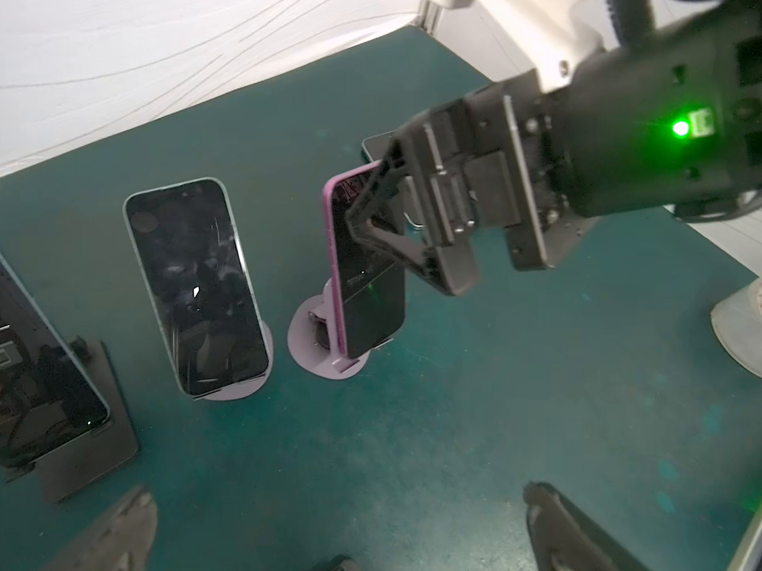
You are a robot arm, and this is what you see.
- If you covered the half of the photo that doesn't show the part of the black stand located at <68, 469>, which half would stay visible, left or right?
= left
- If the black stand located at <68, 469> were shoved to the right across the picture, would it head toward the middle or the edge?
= the middle
